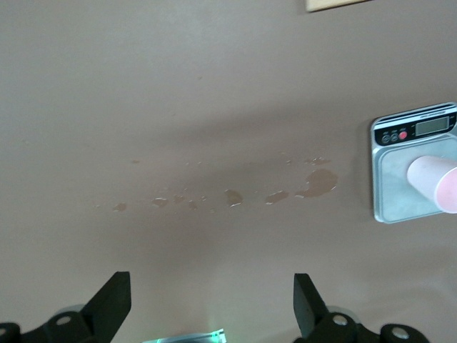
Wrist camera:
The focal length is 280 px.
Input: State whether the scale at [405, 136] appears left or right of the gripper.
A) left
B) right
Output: B
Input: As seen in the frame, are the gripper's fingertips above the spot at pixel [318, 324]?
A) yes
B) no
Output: A
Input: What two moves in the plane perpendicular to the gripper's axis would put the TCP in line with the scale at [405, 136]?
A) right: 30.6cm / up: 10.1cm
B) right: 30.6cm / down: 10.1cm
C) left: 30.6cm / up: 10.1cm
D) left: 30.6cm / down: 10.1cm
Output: A
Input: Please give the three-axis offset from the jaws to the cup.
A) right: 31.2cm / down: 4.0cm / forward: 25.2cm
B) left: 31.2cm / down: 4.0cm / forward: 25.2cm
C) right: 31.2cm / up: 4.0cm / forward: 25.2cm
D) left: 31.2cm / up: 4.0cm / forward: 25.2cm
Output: C
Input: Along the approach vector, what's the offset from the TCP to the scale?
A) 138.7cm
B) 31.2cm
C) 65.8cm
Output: B
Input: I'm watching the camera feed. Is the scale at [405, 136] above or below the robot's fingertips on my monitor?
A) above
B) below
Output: A
